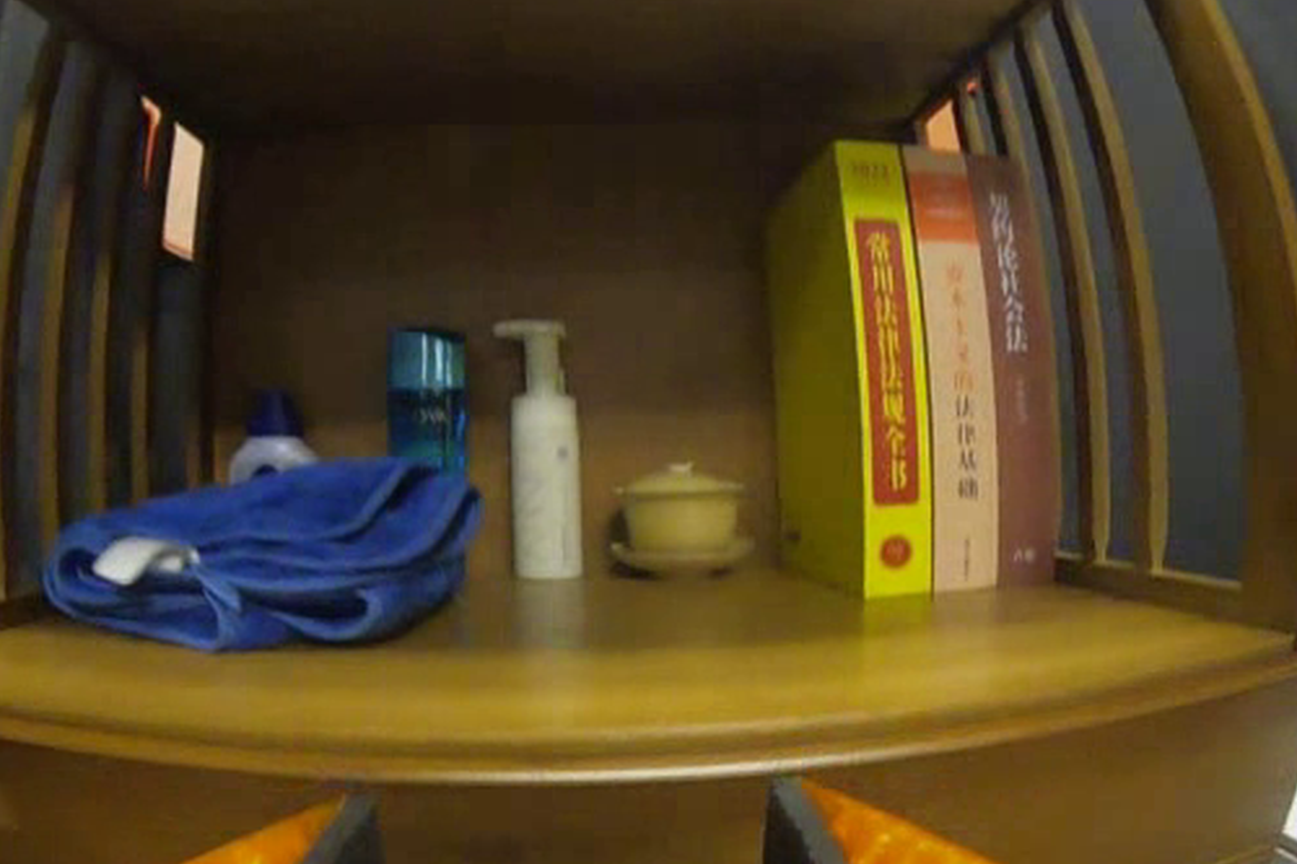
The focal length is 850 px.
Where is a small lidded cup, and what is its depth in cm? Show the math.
Pixel: (683, 515)
Edges: (616, 520), (743, 520)
Apparent size = 743 − 616 = 127 px
Physical size ≈ 7.8 cm
Distance from the camera = focal length × physical size ÷ apparent size = 850 × 7.8 ÷ 127 = 52.2 cm
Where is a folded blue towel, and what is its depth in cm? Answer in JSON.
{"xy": [268, 553], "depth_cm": 34.1}
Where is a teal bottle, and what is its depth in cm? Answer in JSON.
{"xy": [424, 398], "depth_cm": 52.8}
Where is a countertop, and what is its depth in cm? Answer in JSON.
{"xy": [605, 668], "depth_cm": 30.9}
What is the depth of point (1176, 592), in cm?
31.1
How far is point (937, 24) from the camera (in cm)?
43.0
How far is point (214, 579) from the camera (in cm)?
31.8
